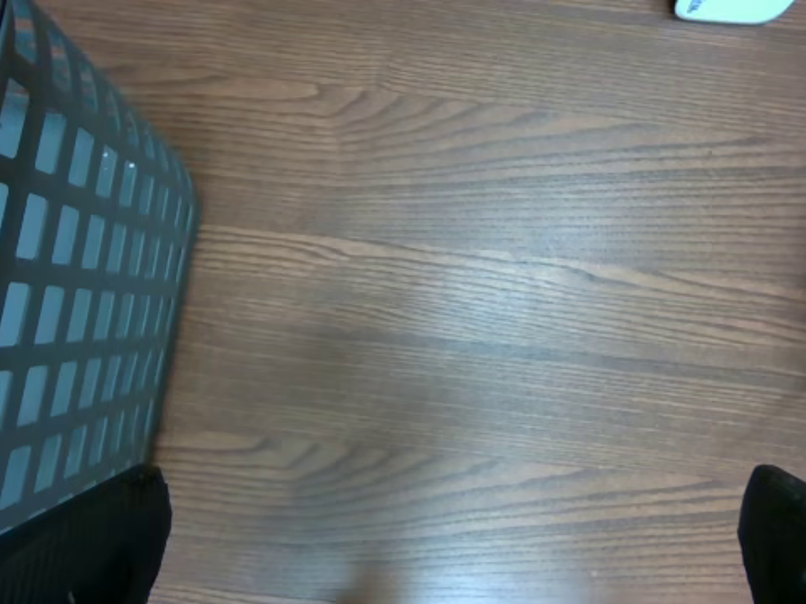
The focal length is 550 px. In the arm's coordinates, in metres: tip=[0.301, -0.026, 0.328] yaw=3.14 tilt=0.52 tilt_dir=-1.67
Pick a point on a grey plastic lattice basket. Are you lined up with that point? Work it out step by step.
Grey plastic lattice basket: at (52, 210)
Going straight down, the gripper lands at: (420, 372)
Offset right in the picture ~ -0.159 m
Offset up in the picture ~ 0.081 m
Picture right, in the arm's axes = (cos(yaw), sin(yaw)) = (cos(3.14), sin(3.14)) = (-1.000, 0.002)
Picture up, in the arm's axes = (-sin(yaw), cos(yaw)) = (-0.002, -1.000)
Move = offset right * picture right + offset up * picture up = -0.159 * (-1.000, 0.002) + 0.081 * (-0.002, -1.000) = (0.159, -0.081) m
Goal = tip + move = (0.301, -0.026) + (0.159, -0.081) = (0.460, -0.107) m
Distance to move = sqrt(0.159**2 + (-0.081)**2) = 0.178 m
Lined up (within 0.02 m)? 0.178 >= 0.02, so no
